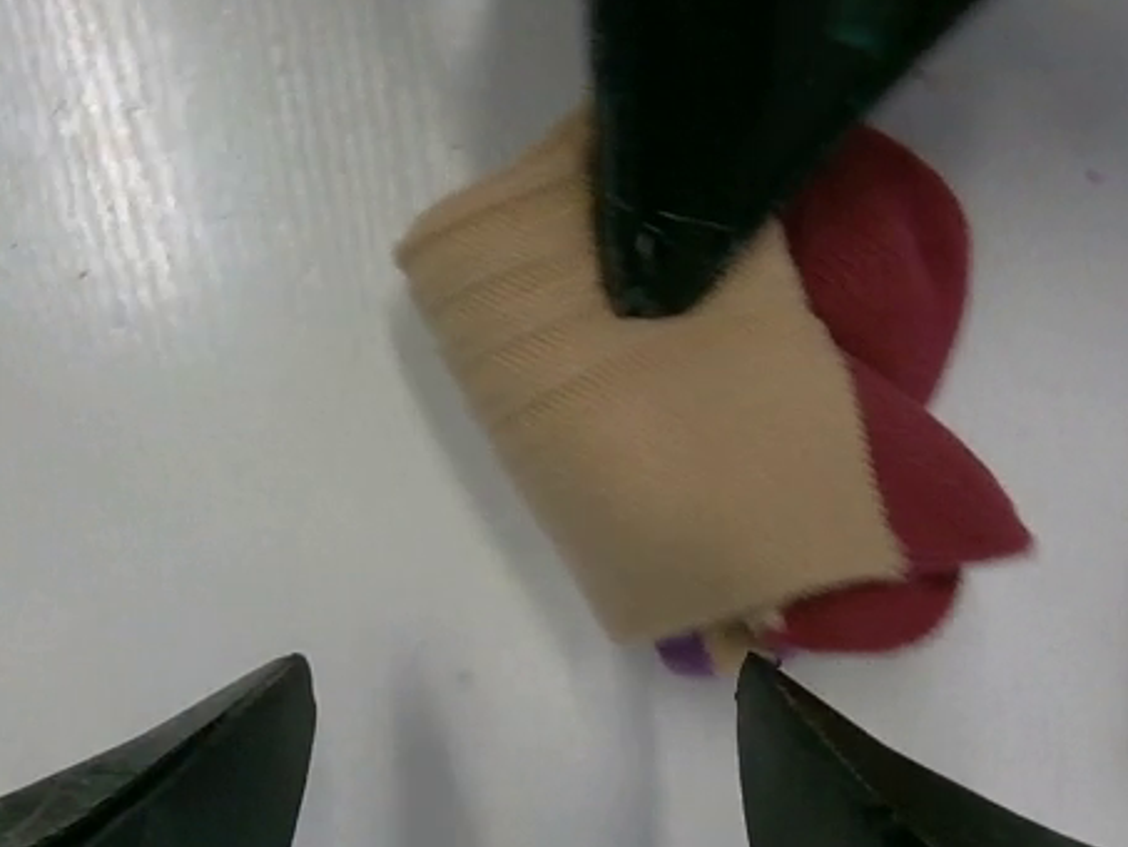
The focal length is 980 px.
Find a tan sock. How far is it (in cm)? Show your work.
Location: (688, 454)
Opposite edges: (538, 146), (768, 607)
Apparent size = √((768 − 538)² + (607 − 146)²) = 515 px
True size ≈ 7.8 cm
Distance = focal length × true size ÷ apparent size = 980 × 7.8 ÷ 515 = 14.8 cm
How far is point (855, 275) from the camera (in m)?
0.17
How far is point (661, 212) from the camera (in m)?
0.15
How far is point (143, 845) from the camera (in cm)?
9.1
